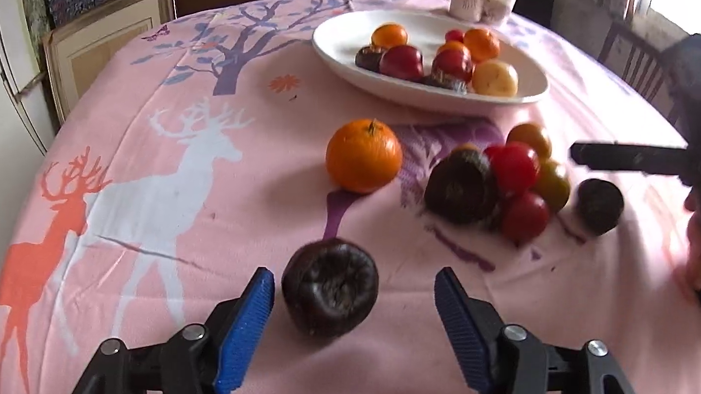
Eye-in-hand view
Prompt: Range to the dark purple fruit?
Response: 11.3cm.

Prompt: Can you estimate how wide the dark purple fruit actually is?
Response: 4.0cm.

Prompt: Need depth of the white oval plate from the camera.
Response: 31.0cm.

